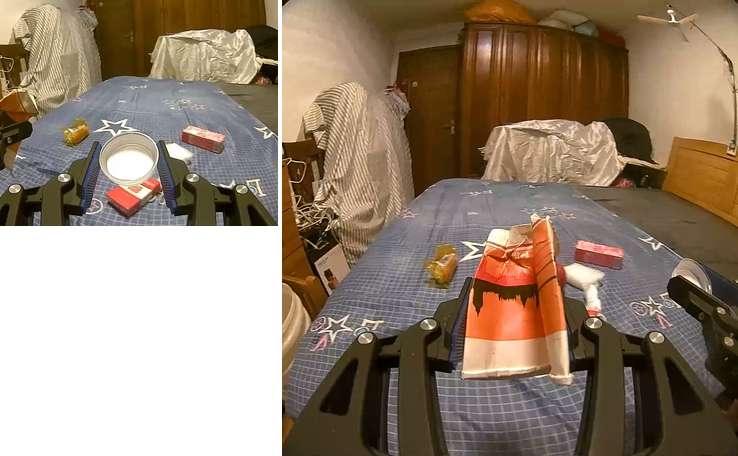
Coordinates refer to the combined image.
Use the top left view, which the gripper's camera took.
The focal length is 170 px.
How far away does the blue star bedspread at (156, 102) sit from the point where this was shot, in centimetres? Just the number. 81.6
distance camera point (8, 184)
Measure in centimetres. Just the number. 26.1
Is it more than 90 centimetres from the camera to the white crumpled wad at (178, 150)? No.
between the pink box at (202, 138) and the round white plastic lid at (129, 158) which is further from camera pink box
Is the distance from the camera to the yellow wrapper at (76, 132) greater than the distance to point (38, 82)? No.
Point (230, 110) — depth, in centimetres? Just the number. 71.2
